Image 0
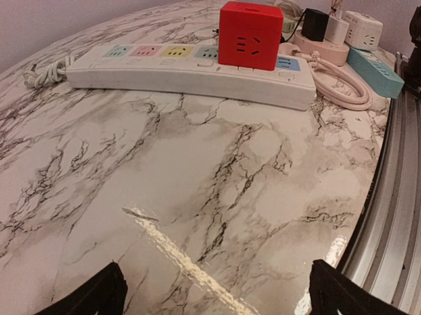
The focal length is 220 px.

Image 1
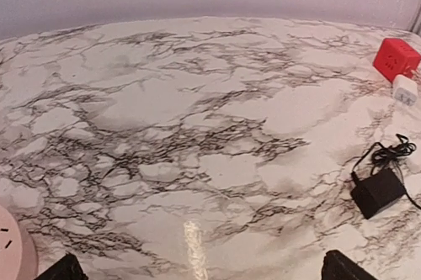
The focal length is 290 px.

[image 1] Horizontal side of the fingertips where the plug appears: right
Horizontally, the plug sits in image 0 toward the right.
